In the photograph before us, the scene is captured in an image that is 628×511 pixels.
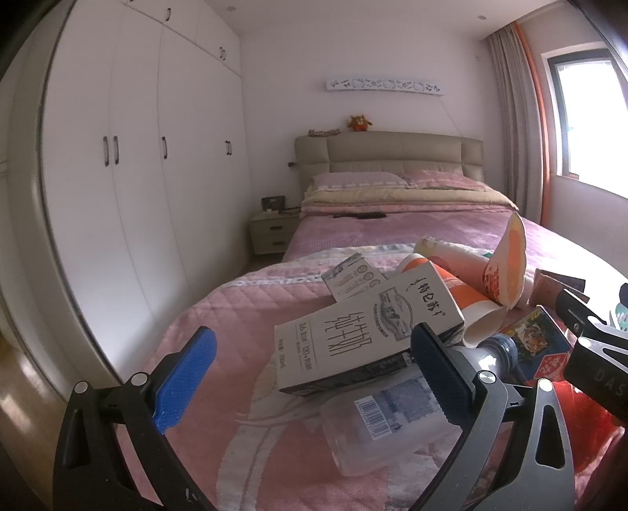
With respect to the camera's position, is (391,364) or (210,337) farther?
(391,364)

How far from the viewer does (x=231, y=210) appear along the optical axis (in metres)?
1.830

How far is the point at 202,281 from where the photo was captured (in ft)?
4.523

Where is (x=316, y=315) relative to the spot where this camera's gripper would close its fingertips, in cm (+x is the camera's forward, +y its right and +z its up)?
(4.5, 0.1, -0.5)

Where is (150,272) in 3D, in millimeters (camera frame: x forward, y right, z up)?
(925, -752, -52)

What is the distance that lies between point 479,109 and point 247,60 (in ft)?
8.054

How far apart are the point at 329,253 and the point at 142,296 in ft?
2.984

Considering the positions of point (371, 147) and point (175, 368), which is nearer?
point (175, 368)

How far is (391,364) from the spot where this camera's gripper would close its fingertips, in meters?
0.059

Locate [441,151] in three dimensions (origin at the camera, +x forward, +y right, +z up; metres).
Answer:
(1.881, 1.185, 1.021)

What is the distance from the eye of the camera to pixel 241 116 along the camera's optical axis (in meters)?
1.922

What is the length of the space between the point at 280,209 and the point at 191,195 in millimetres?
1095

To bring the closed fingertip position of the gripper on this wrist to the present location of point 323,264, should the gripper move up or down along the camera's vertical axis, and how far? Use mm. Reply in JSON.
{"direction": "up", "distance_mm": 29}

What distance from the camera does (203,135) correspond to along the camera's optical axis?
135.5cm

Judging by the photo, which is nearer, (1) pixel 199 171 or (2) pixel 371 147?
(1) pixel 199 171

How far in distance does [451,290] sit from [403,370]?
3.85 inches

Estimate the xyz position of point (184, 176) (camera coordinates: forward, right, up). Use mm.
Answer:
(1184, -747, 481)

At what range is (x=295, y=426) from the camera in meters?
0.147

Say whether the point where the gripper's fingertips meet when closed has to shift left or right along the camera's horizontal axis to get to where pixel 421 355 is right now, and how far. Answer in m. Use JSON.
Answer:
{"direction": "right", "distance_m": 0.045}

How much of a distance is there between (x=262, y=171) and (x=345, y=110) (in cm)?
99.5

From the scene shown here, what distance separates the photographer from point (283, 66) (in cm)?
178.0

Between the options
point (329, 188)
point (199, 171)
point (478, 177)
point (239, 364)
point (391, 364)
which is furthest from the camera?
point (478, 177)

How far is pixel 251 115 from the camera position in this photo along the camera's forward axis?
1993 mm

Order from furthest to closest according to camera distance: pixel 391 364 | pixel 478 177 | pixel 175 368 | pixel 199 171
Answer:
pixel 478 177 → pixel 199 171 → pixel 391 364 → pixel 175 368

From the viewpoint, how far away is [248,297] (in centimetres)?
30.3

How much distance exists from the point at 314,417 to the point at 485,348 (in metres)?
0.148

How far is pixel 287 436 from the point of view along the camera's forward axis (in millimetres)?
139
